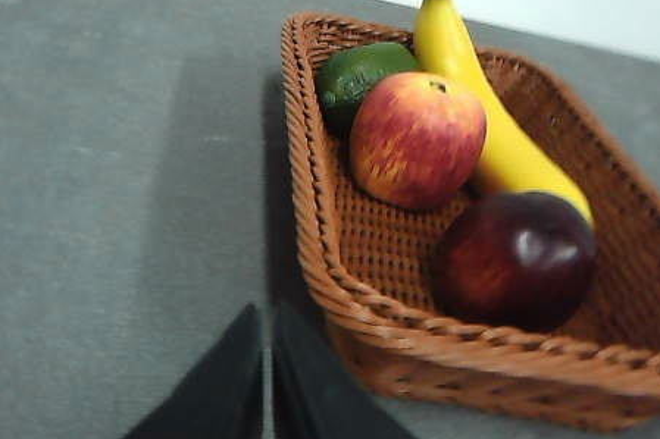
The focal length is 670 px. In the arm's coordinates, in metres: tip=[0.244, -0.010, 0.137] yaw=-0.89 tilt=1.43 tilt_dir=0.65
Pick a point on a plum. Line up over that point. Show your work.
Plum: pixel (518, 259)
Where the gripper would land: below the picture
Gap right in the picture ≈ 0.113 m
Gap up in the picture ≈ 0.121 m
Picture right, in the arm's axes = (cos(yaw), sin(yaw)) = (cos(-0.89), sin(-0.89)) = (0.629, -0.777)
Picture up, in the arm's axes = (-sin(yaw), cos(yaw)) = (0.777, 0.629)
Move = gap right · picture right + gap up · picture up = 0.113 · (0.629, -0.777) + 0.121 · (0.777, 0.629) = (0.165, -0.012) m
Target = tip + move = (0.244, -0.010) + (0.165, -0.012) = (0.409, -0.022) m
Length of the move = √(0.165² + (-0.012)²) = 0.165 m
Lined up to begin with (within 0.02 m)? 0.165 ≥ 0.02, so no
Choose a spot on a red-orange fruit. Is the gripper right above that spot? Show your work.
Red-orange fruit: pixel (416, 140)
Where the gripper would land: below the picture
Gap right in the picture ≈ 0.085 m
Gap up in the picture ≈ 0.202 m
Picture right, in the arm's axes = (cos(yaw), sin(yaw)) = (cos(-0.89), sin(-0.89)) = (0.629, -0.777)
Picture up, in the arm's axes = (-sin(yaw), cos(yaw)) = (0.777, 0.629)
Move = gap right · picture right + gap up · picture up = 0.085 · (0.629, -0.777) + 0.202 · (0.777, 0.629) = (0.210, 0.061) m
Target = tip + move = (0.244, -0.010) + (0.210, 0.061) = (0.454, 0.051) m
Length of the move = √(0.210² + 0.061²) = 0.219 m
Lined up (within 0.02 m)? 0.219 ≥ 0.02, so no
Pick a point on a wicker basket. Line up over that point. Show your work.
Wicker basket: pixel (476, 361)
Where the gripper would land: below the picture
Gap right in the picture ≈ 0.082 m
Gap up in the picture ≈ 0.066 m
Picture right, in the arm's axes = (cos(yaw), sin(yaw)) = (cos(-0.89), sin(-0.89)) = (0.629, -0.777)
Picture up, in the arm's axes = (-sin(yaw), cos(yaw)) = (0.777, 0.629)
Move = gap right · picture right + gap up · picture up = 0.082 · (0.629, -0.777) + 0.066 · (0.777, 0.629) = (0.103, -0.022) m
Target = tip + move = (0.244, -0.010) + (0.103, -0.022) = (0.347, -0.032) m
Length of the move = √(0.103² + (-0.022)²) = 0.105 m
Lined up to begin with (within 0.02 m)? 0.105 ≥ 0.02, so no
